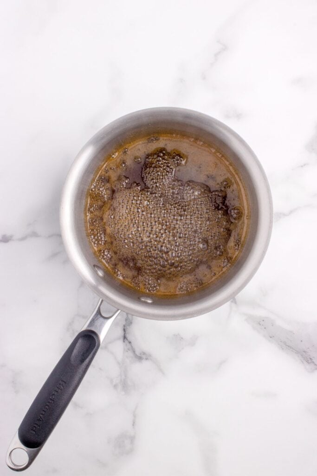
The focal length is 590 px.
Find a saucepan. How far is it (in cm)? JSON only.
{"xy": [123, 293], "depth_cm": 51.5}
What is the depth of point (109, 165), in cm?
53.8
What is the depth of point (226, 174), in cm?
53.7
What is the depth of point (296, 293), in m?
0.60
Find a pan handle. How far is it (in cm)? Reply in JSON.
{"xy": [58, 389], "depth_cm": 50.6}
